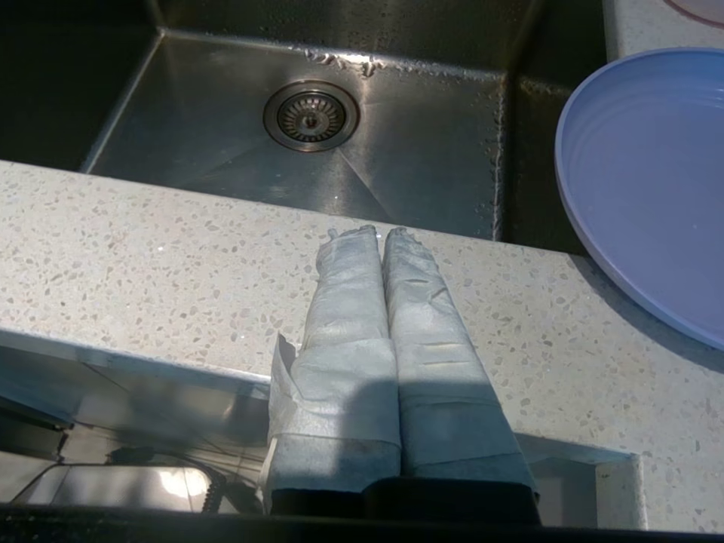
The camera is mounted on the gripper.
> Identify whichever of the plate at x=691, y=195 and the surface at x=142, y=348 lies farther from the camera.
The plate at x=691, y=195.
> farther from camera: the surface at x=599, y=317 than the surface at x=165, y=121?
No.
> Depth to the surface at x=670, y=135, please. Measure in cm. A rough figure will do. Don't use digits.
Thirty-one centimetres.
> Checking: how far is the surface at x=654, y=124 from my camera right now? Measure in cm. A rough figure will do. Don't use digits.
Thirty-one centimetres.
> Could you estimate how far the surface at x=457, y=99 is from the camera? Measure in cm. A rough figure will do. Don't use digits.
Sixty-three centimetres.
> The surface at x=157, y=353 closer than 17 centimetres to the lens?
No.
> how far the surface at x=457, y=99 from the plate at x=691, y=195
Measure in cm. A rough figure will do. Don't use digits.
Thirty-nine centimetres.
